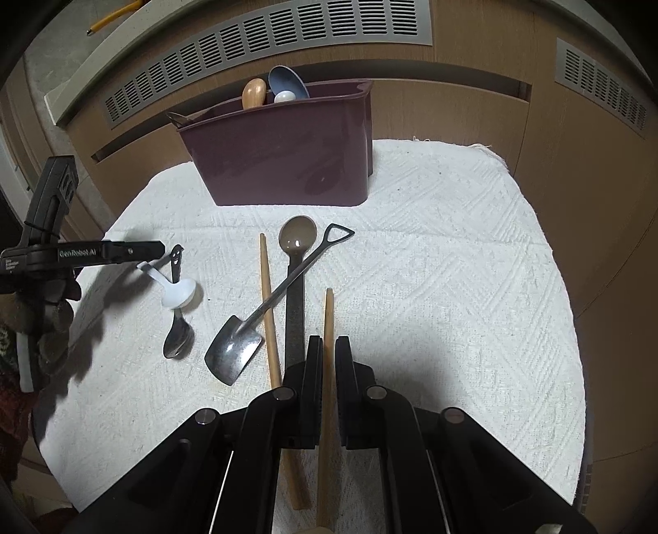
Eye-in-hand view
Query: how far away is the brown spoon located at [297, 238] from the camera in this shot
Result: 210 millimeters.
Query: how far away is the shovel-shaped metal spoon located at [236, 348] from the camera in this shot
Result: 152 millimeters.
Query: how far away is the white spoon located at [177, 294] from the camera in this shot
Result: 184 millimeters.
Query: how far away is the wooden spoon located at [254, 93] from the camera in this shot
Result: 208 millimeters.
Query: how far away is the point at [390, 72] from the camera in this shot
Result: 244 millimeters.
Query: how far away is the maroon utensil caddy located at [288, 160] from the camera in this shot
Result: 202 millimeters.
